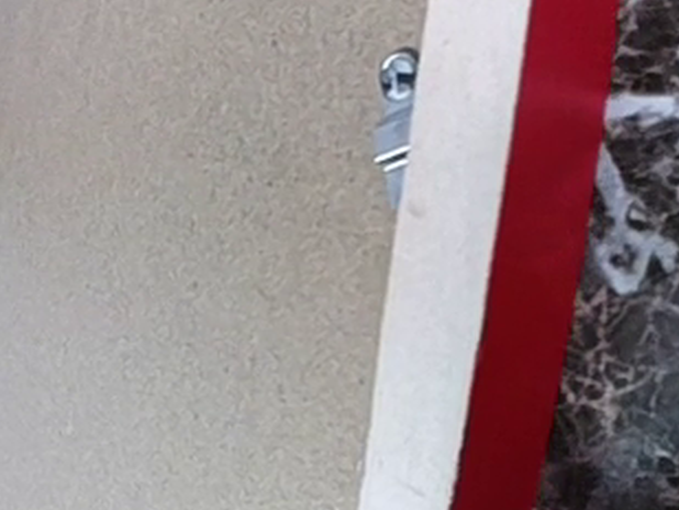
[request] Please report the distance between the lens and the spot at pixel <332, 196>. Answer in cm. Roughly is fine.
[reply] The spot at pixel <332, 196> sits about 12 centimetres away.
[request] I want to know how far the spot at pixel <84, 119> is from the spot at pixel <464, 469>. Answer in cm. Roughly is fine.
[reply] Roughly 15 centimetres.
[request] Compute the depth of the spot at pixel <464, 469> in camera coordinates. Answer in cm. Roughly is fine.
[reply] It's 9 centimetres away.
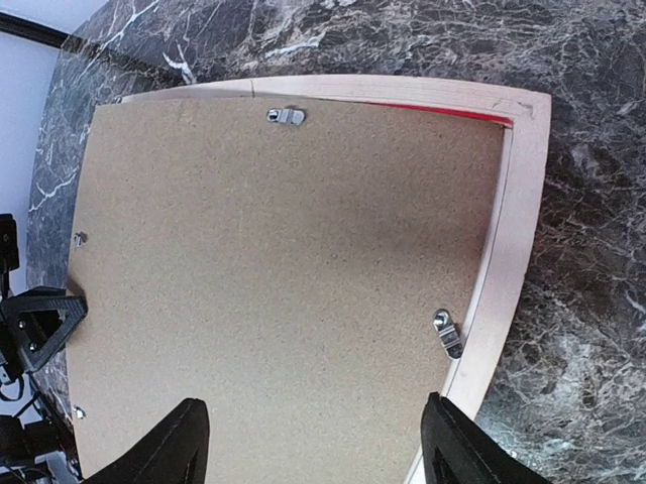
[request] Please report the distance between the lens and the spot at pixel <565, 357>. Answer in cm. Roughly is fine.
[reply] The spot at pixel <565, 357> sits about 12 centimetres away.
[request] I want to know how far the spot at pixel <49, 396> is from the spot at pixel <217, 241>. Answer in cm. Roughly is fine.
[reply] Roughly 60 centimetres.
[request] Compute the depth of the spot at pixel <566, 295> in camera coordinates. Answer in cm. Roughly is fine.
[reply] It's 12 centimetres away.
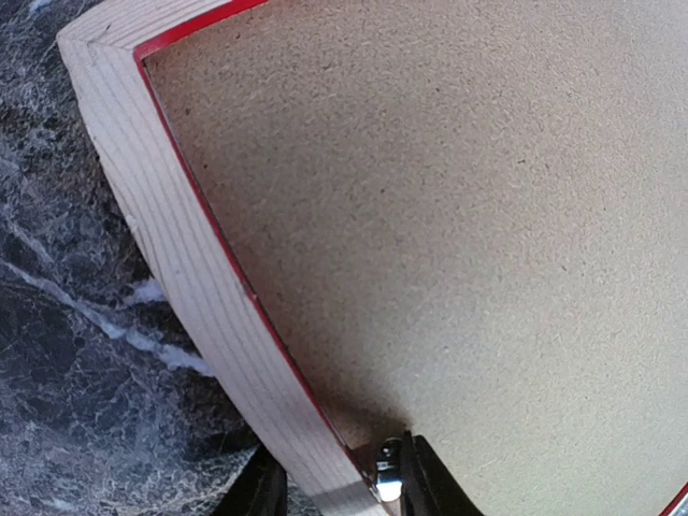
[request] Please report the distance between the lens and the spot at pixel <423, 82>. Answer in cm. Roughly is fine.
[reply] The spot at pixel <423, 82> sits about 9 centimetres away.
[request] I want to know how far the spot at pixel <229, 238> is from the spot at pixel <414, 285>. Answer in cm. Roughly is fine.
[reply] Roughly 5 centimetres.
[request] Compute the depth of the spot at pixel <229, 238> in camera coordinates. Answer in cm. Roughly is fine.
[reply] It's 8 centimetres away.
